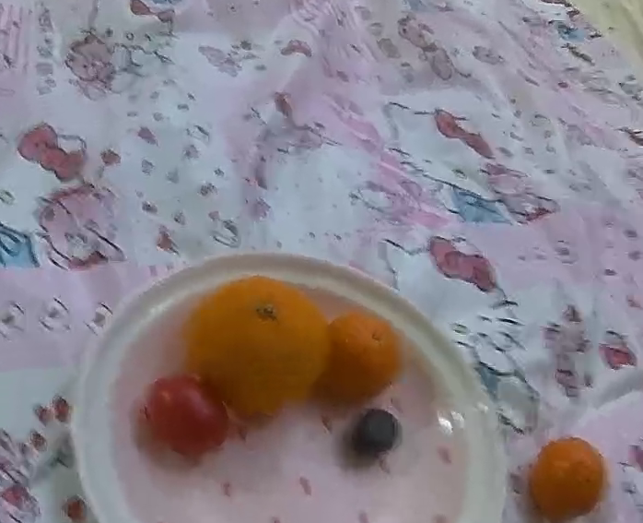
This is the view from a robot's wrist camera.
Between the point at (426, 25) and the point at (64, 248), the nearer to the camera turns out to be the point at (64, 248).
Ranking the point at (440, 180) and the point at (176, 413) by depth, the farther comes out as the point at (440, 180).
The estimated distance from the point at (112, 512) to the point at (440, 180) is 32.4 cm.
